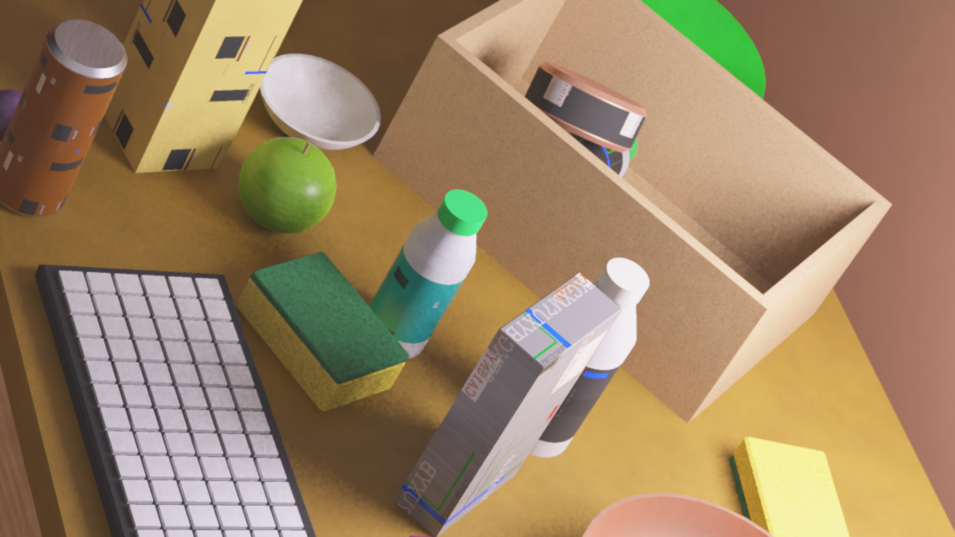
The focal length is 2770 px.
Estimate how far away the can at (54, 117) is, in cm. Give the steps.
Real span ≈ 5.2 cm
Endpoints: (19, 101), (94, 135)
Span in the image = √((94 − 19)² + (135 − 101)²) = 82 px
Distance from the camera = focal length × real span / span in the image = 2770 × 5.2 / 82 = 175.7 cm
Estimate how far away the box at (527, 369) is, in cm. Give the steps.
Real span ≈ 19.0 cm
Endpoints: (425, 528), (586, 279)
Span in the image = √((586 − 425)² + (528 − 279)²) = 297 px
Distance from the camera = focal length × real span / span in the image = 2770 × 19.0 / 297 = 177.2 cm
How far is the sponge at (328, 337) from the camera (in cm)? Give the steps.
Real span ≈ 10.7 cm
Endpoints: (271, 266), (373, 393)
Span in the image = √((373 − 271)² + (393 − 266)²) = 163 px
Distance from the camera = focal length × real span / span in the image = 2770 × 10.7 / 163 = 181.8 cm
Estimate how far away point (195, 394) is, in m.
1.735
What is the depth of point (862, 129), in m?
2.298
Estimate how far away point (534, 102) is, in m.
1.963
